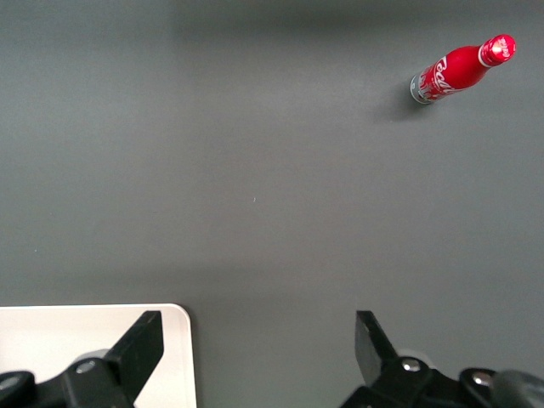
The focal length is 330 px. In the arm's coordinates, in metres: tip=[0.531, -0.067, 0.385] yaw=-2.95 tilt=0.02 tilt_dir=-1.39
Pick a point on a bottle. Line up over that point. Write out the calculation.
Bottle: pixel (465, 65)
Where the gripper would land: (271, 211)
Gap right in the image: about 0.234 m
Gap up in the image: about 0.185 m
Image right, in the arm's axes = (cos(yaw), sin(yaw)) = (cos(-2.95), sin(-2.95)) = (-0.982, -0.190)
Image up, in the arm's axes = (-sin(yaw), cos(yaw)) = (0.190, -0.982)
Move = gap right * image right + gap up * image up = 0.234 * (-0.982, -0.190) + 0.185 * (0.190, -0.982) = (-0.195, -0.226) m
Goal = tip + move = (0.531, -0.067) + (-0.195, -0.226) = (0.336, -0.293) m
Distance to move = sqrt((-0.195)^2 + (-0.226)^2) = 0.298 m
Already lined up (within 0.02 m)? 0.298 >= 0.02, so no
